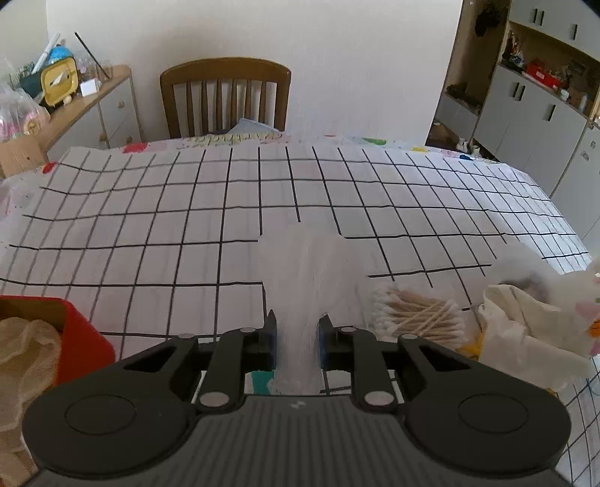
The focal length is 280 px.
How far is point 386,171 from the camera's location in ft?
1.185

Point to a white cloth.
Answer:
(306, 270)

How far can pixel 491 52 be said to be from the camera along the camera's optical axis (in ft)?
5.403

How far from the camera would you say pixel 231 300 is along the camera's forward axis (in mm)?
216

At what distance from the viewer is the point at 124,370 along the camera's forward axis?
0.064 meters

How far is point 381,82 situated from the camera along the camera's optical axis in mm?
955

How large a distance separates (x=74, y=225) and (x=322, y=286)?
11.78 inches

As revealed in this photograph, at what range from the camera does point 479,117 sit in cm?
193.2

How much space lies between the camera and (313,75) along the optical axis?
904 millimetres

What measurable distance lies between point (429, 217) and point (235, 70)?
77.8 centimetres

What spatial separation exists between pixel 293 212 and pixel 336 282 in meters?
0.159

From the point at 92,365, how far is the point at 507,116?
8.627 ft

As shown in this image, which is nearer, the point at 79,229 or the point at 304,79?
the point at 79,229

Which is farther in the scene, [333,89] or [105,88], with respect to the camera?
[333,89]

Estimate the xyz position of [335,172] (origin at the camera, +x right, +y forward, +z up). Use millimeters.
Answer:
(47, 345, 98)

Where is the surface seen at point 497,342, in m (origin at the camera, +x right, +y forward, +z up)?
(0.153, 0.167, -0.070)

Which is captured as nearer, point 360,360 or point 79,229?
point 360,360

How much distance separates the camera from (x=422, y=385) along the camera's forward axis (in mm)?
65
